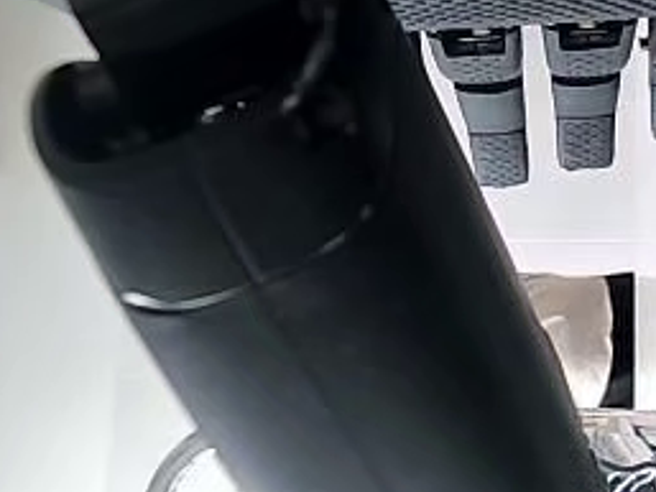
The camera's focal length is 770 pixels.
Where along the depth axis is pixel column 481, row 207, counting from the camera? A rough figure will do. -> roughly 0.07 meters
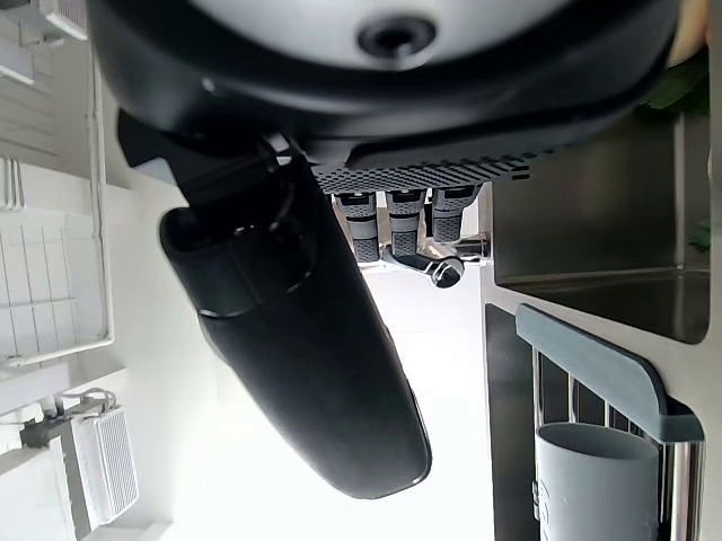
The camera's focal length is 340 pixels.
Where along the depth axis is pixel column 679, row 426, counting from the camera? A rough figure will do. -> roughly 0.14 meters
